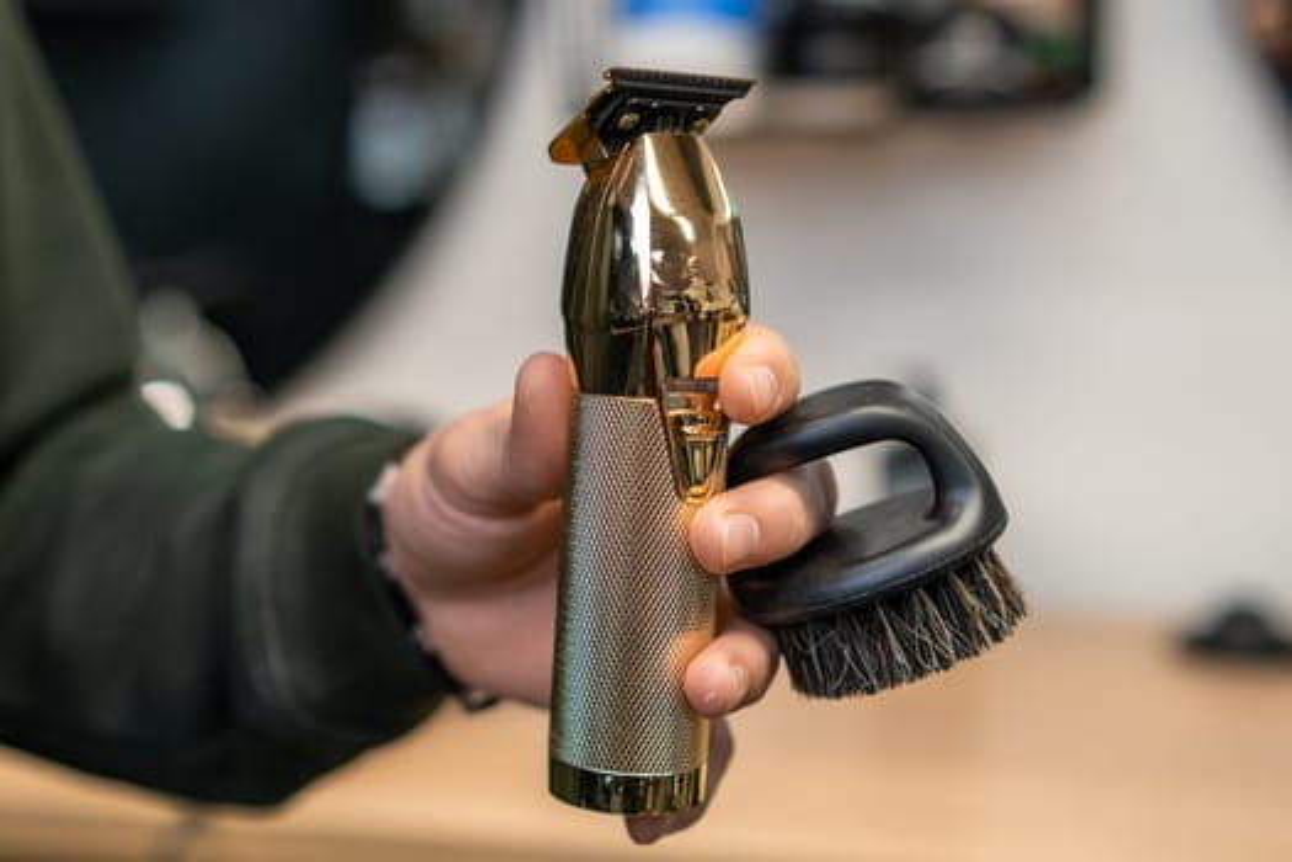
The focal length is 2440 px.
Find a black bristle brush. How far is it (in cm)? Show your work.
Pixel: (879, 550)
Opposite edges: (857, 382), (899, 683)
Size in pixels = √((899 - 857)² + (683 - 382)²) = 304 px
Physical size ≈ 6.5 cm
Depth = focal length · physical size / size in pixels = 2440 · 6.5 / 304 = 52.2 cm
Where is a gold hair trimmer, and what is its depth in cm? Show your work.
Pixel: (638, 439)
Opposite edges: (623, 809), (660, 77)
Size in pixels = √((660 - 623)² + (809 - 77)²) = 733 px
Physical size ≈ 15.4 cm
Depth = focal length · physical size / size in pixels = 2440 · 15.4 / 733 = 51.3 cm
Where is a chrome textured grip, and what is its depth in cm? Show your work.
Pixel: (626, 621)
Opposite edges: (626, 400), (631, 809)
Size in pixels = √((631 - 626)² + (809 - 400)²) = 409 px
Physical size ≈ 8.6 cm
Depth = focal length · physical size / size in pixels = 2440 · 8.6 / 409 = 51.3 cm
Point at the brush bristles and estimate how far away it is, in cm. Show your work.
Pixel: (904, 631)
Opposite edges: (791, 673), (1020, 592)
Size in pixels = √((1020 - 791)² + (673 - 592)²) = 243 px
Physical size ≈ 5.3 cm
Depth = focal length · physical size / size in pixels = 2440 · 5.3 / 243 = 53.2 cm
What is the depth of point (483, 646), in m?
0.662
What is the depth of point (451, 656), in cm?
67.1
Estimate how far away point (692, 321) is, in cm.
50.8
